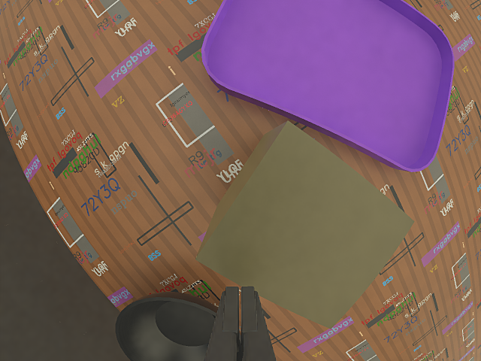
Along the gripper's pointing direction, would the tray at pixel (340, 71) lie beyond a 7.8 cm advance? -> Yes
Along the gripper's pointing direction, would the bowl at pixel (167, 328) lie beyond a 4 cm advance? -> Yes
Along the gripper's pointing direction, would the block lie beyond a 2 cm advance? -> No
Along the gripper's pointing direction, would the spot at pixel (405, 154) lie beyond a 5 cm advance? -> Yes
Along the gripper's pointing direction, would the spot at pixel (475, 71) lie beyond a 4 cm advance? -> Yes
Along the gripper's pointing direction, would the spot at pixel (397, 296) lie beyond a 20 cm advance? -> No
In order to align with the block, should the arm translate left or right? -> My answer: right.
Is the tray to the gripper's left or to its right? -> The answer is right.
